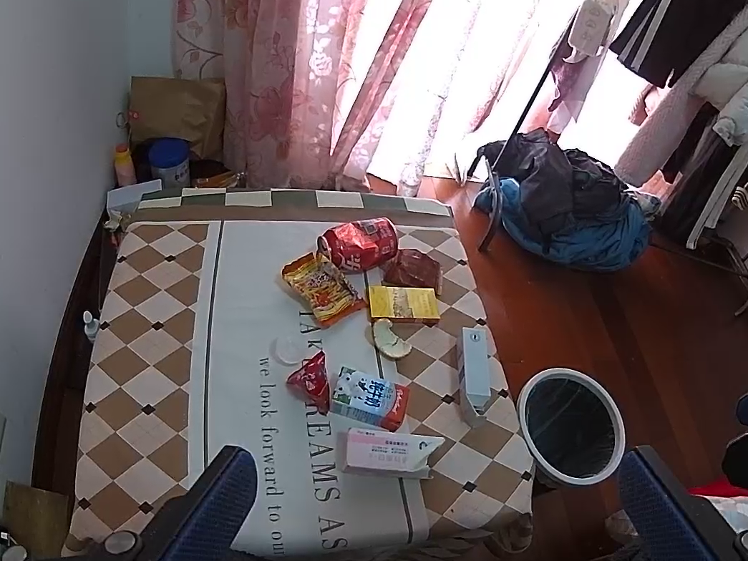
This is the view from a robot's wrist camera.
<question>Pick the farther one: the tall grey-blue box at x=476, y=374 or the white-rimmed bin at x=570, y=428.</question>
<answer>The white-rimmed bin lies farther out.</answer>
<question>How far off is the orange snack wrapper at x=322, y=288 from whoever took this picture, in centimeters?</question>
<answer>That's 57cm.</answer>
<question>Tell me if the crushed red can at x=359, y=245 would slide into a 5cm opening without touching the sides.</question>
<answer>No.</answer>
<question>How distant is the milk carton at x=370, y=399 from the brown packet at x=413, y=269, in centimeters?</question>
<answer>Roughly 23cm in a straight line.</answer>
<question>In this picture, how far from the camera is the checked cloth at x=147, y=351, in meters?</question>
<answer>0.46m or so.</answer>
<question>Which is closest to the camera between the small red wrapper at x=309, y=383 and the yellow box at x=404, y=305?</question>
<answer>The small red wrapper is nearer the lens.</answer>
